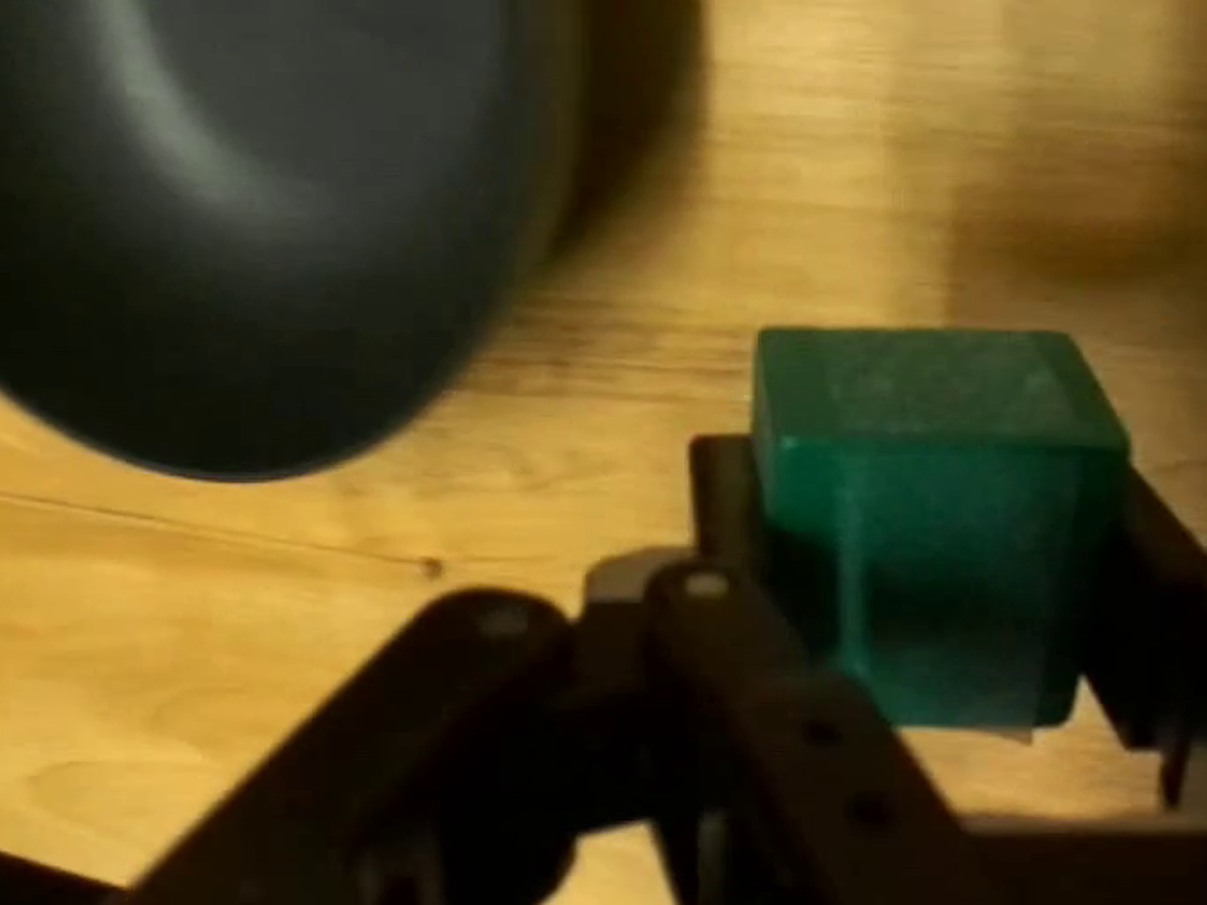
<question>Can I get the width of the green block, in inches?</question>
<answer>1.5</answer>
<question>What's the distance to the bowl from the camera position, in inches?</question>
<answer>11.8</answer>
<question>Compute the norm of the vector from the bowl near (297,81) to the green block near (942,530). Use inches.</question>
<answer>8.5</answer>
